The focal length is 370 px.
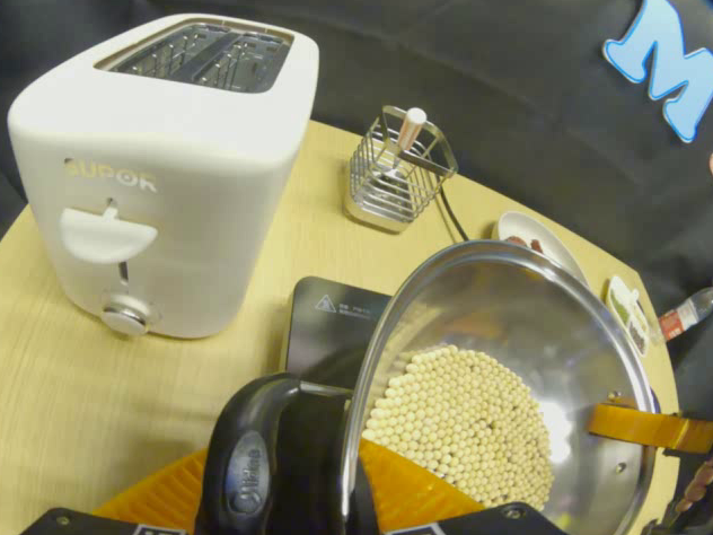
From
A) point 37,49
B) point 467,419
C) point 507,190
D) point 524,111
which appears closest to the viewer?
point 467,419

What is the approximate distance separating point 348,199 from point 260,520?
0.334 m

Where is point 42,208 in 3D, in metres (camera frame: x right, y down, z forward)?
(-0.126, -0.029, 0.104)

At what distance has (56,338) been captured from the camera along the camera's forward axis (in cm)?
16.8

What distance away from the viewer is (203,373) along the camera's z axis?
0.207m

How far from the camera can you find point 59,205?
0.337 ft

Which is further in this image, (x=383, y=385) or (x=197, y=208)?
(x=383, y=385)

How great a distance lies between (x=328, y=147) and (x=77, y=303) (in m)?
0.373

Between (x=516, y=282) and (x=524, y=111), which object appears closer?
(x=516, y=282)

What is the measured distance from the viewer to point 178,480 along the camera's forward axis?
3.35 inches

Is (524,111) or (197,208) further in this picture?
(524,111)

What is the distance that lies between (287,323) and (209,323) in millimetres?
48

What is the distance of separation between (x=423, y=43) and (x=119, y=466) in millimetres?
591

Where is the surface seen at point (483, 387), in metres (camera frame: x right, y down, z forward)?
(0.096, 0.097, 0.240)

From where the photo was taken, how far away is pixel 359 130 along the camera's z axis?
0.520 metres

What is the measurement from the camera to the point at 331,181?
1.317 ft

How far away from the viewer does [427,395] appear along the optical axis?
0.210m

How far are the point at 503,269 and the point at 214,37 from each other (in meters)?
0.280

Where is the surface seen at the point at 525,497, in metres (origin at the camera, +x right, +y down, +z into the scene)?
(0.136, 0.186, 0.191)

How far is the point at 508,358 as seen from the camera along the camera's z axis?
26.4cm

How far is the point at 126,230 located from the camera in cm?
10.9

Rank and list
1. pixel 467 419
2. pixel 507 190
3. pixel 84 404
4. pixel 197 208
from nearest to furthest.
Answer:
pixel 197 208 < pixel 84 404 < pixel 467 419 < pixel 507 190

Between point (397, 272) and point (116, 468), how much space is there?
0.985ft
